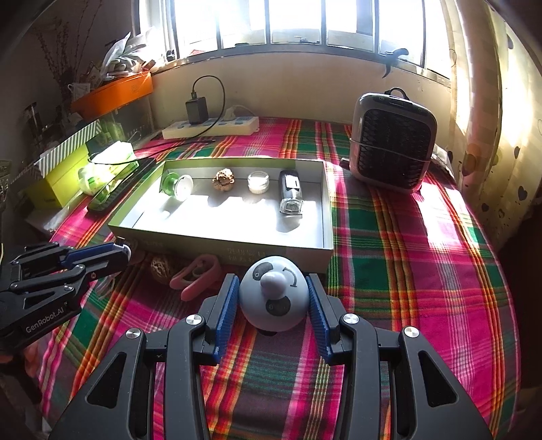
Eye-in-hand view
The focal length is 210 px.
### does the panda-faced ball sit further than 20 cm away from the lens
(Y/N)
N

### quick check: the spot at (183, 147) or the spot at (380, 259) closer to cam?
the spot at (380, 259)

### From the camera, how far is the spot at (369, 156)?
around 24.3 cm

